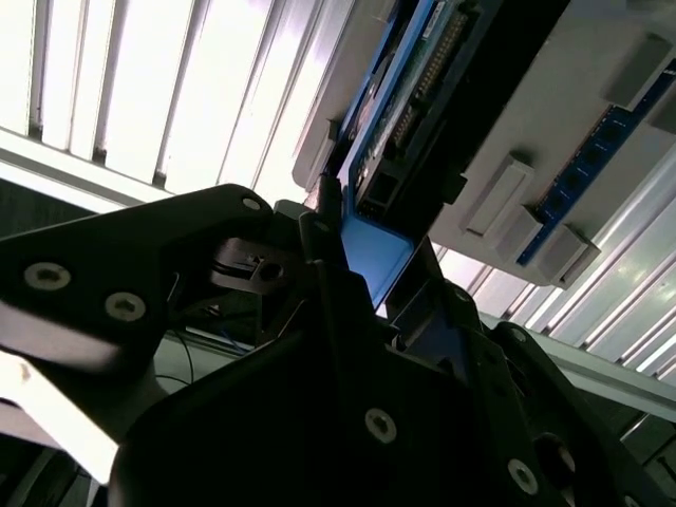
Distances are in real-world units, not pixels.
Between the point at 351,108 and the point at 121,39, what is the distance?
13.4cm

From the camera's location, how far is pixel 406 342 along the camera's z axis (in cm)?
12.1

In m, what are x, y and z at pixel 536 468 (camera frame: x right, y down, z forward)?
(0.033, 0.036, 0.069)

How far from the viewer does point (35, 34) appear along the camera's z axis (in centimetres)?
23.1

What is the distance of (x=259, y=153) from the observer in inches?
10.45

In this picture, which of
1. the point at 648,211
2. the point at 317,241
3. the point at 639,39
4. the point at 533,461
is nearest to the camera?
the point at 533,461

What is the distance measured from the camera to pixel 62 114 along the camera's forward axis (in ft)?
0.832

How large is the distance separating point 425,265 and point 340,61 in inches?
6.05

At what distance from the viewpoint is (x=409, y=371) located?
0.282ft

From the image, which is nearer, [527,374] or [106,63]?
[527,374]

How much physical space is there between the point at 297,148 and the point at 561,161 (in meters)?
0.165

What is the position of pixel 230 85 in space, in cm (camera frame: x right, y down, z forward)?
(-6.2, -9.7, 24.4)

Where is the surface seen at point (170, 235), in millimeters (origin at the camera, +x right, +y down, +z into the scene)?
(-34, -3, 85)

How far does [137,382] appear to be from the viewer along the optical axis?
0.220 ft

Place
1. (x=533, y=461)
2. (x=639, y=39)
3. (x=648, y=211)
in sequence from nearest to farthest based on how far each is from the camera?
(x=533, y=461), (x=639, y=39), (x=648, y=211)

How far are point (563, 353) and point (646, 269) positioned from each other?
93mm

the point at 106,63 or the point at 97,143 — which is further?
the point at 97,143

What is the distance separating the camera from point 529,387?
102 millimetres

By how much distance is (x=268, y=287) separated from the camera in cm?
10.6

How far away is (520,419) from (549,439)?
19 mm

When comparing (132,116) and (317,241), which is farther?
(132,116)

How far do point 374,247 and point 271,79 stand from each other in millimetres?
165

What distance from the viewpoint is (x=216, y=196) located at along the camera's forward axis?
0.338ft
